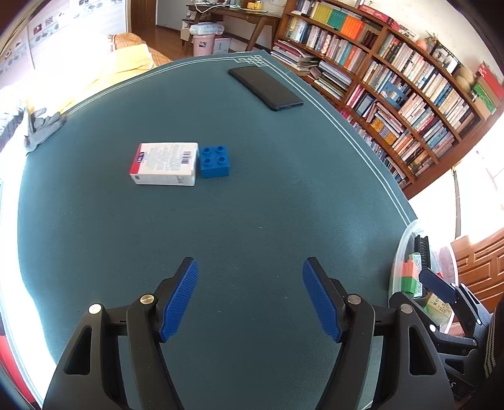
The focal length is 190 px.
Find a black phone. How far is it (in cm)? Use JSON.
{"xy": [265, 88], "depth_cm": 31.4}
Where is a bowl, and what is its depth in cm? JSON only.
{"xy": [398, 255], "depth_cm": 18.5}
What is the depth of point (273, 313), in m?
0.17
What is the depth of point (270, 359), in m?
0.15
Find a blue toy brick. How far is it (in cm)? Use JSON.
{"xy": [215, 161], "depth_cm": 21.0}
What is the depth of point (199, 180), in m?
0.22
